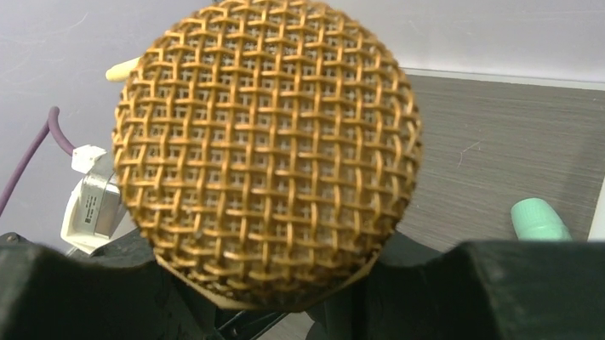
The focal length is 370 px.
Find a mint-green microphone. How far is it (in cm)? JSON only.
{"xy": [539, 225], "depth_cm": 35.5}
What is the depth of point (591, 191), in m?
0.397
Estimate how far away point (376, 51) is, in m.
0.069
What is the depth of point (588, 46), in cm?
50.1
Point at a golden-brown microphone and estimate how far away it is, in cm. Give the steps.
Location: (265, 135)
Endpoints: (137, 223), (404, 74)
Span in pixels = sqrt((404 - 137)^2 + (223 - 74)^2) = 306 px
Real span: about 5.5 cm
Distance = focal length * real span / span in pixels = 370 * 5.5 / 306 = 6.7 cm
